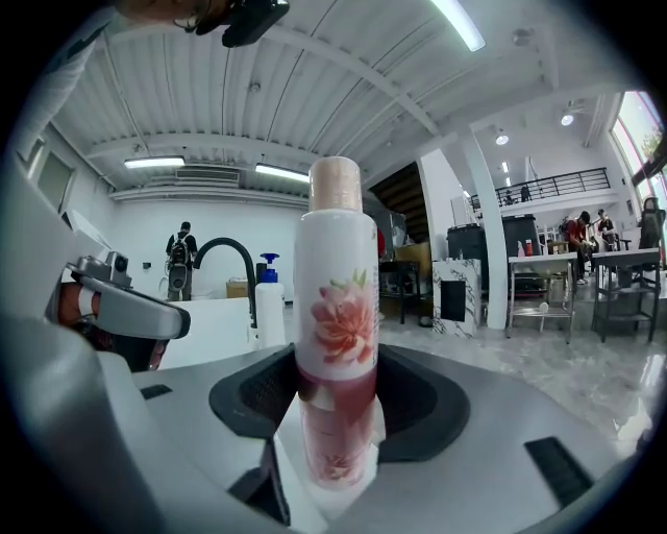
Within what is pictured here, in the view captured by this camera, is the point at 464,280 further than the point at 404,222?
No

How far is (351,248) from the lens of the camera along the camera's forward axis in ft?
0.215

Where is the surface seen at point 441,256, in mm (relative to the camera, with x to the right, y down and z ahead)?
(1718, -193, 2284)

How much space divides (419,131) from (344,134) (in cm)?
123.1

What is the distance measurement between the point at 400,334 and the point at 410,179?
121.12 inches

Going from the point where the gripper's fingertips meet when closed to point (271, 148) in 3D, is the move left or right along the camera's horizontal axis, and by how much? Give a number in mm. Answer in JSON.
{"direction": "left", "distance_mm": 1047}

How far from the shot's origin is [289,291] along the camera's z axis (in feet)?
12.442

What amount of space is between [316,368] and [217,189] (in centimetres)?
391.1

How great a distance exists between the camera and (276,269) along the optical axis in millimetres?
3666

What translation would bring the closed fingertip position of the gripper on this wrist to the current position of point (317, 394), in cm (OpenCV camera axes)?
(-0.2, 1.0, -4.1)

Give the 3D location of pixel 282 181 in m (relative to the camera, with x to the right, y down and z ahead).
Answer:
(-1.256, -2.036, 3.357)

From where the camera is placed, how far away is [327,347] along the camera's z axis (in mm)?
64

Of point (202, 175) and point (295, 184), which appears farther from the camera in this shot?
point (295, 184)

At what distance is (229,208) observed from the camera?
10.297 feet

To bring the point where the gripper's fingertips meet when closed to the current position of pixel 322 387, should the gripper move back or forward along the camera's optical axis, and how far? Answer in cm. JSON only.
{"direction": "back", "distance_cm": 4.2}

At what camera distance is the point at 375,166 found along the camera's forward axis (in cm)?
281.0

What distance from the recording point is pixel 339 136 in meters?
2.120

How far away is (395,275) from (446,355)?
1.633m

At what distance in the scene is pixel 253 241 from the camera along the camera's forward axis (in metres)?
3.418

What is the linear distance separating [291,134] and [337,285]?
294.3cm

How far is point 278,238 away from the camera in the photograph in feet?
12.220

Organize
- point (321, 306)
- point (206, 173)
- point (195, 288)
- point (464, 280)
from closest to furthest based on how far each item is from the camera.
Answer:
point (321, 306) < point (464, 280) < point (206, 173) < point (195, 288)

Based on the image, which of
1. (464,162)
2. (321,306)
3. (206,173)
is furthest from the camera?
(464,162)

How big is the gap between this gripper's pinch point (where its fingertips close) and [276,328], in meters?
0.178

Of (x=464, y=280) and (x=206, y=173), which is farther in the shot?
(x=206, y=173)

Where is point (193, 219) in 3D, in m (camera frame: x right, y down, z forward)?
(-3.178, -1.078, 2.715)

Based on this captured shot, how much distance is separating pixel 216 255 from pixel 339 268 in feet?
12.857
